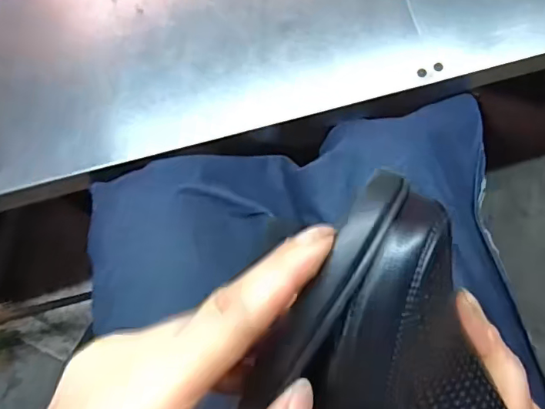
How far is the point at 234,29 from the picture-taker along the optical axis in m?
0.56

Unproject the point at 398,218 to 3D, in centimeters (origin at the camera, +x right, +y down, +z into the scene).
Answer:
(5.1, 0.5, 19.4)

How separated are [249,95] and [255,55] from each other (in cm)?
4.7

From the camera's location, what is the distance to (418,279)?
0.621 feet

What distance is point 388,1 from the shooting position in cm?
54.4

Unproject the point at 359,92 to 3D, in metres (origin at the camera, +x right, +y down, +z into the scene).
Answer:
(0.098, -0.124, 0.532)

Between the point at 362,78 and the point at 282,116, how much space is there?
0.315 ft

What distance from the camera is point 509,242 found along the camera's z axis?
4.037 ft

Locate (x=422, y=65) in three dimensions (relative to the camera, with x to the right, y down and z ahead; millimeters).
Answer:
(166, -154, 518)

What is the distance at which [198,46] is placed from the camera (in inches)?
22.33

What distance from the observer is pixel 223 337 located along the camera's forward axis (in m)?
0.17

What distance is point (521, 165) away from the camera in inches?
48.56

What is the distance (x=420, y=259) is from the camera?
18.9cm

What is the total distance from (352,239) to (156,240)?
0.31m

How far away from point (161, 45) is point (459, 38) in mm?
335

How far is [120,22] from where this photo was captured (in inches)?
23.52
